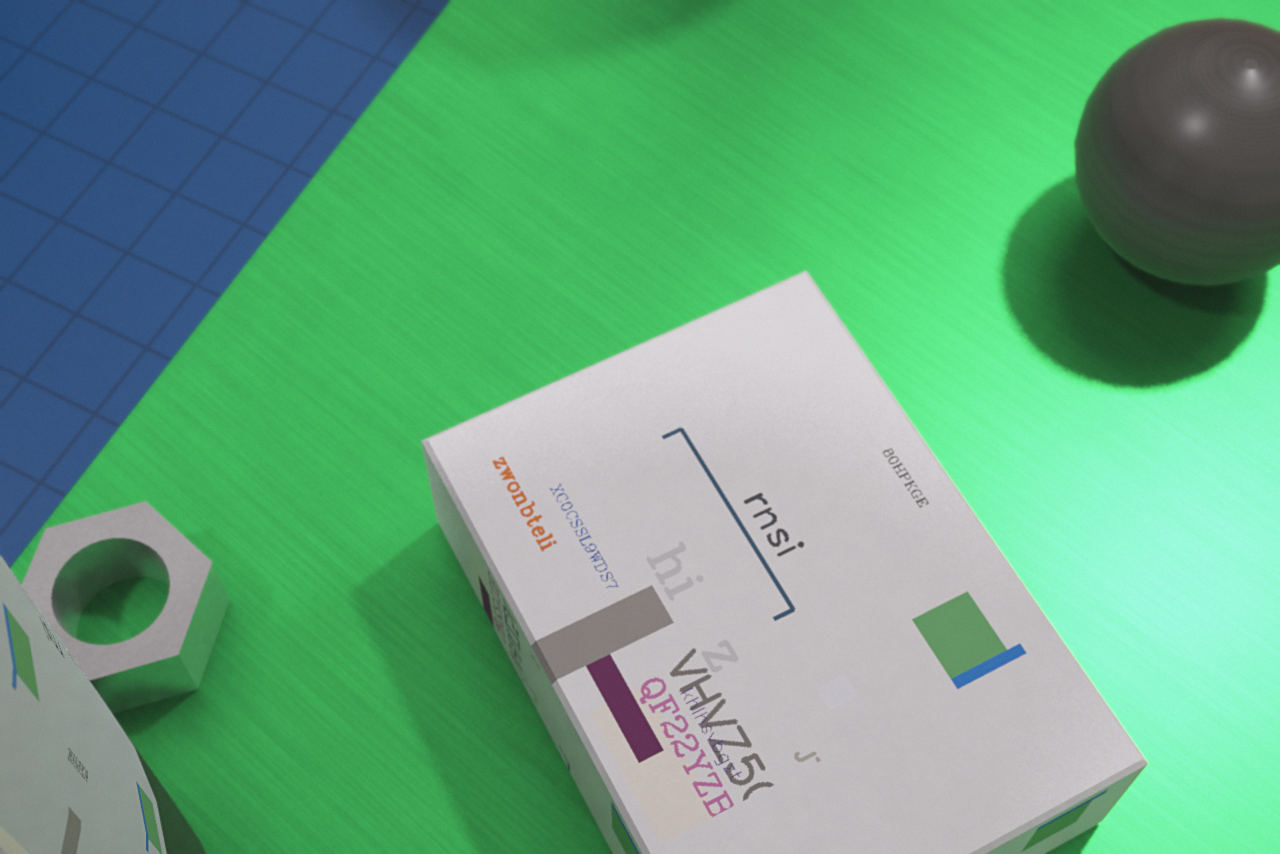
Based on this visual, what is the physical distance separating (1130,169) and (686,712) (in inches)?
4.42

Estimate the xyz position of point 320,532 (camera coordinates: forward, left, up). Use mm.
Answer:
(274, 50, -16)

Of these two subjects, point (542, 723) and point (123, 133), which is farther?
point (123, 133)

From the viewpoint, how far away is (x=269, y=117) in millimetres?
314

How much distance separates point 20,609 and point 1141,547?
17.5 centimetres

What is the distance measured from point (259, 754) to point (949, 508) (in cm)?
10.6

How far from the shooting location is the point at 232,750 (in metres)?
0.256

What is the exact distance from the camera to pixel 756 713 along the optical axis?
23.1 centimetres

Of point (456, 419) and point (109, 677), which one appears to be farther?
point (456, 419)

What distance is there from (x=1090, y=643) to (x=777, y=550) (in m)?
0.056

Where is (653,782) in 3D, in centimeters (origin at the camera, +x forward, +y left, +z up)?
(22.7, -0.2, -4.6)

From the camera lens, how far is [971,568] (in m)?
0.242

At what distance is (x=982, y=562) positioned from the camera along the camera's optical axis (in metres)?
0.243

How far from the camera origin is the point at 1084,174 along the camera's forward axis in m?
0.283

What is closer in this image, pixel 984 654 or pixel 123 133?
pixel 984 654

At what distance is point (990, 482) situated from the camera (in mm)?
279

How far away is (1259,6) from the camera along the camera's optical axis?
33.0 centimetres
